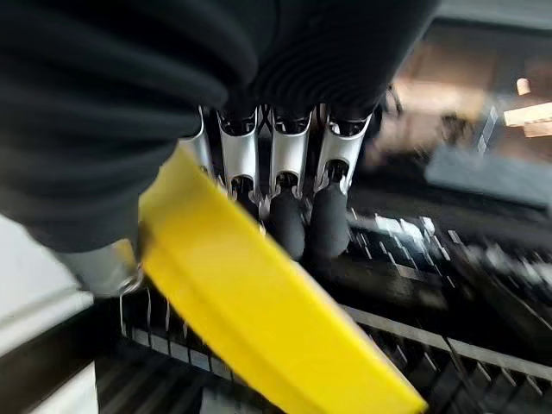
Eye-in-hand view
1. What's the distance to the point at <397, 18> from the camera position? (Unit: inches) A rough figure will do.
2 in
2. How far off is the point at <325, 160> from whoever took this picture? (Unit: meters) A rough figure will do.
0.13 m
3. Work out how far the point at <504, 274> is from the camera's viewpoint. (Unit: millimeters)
192 mm
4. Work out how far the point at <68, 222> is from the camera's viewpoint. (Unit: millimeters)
70 mm
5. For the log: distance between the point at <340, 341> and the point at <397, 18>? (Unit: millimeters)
90 mm
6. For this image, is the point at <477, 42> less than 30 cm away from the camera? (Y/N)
Y
